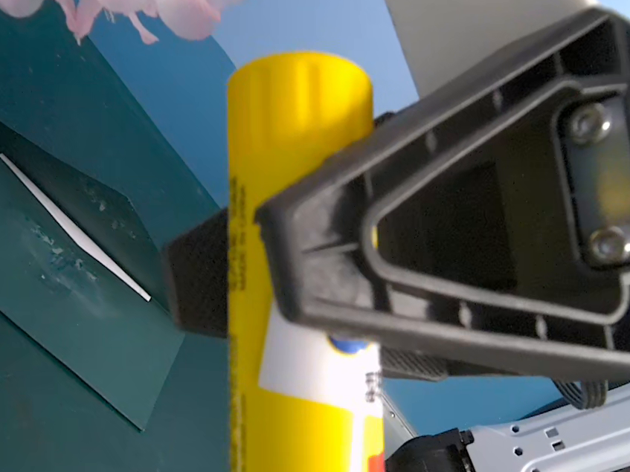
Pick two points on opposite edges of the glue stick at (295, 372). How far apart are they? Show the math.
Actual span ≈ 2.4 cm
Endpoints: (230, 373), (380, 371)
Span in the image = √((380 − 230)² + (373 − 371)²) = 150 px
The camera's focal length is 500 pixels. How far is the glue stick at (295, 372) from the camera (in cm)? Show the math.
Distance = focal length × actual span ÷ span in the image = 500 × 2.4 ÷ 150 = 8.0 cm
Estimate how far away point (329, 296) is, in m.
0.067
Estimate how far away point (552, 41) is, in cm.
9.0
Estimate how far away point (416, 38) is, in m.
0.123
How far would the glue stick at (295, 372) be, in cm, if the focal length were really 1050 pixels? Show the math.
Distance = focal length × actual span ÷ span in the image = 1050 × 2.4 ÷ 150 = 16.8 cm
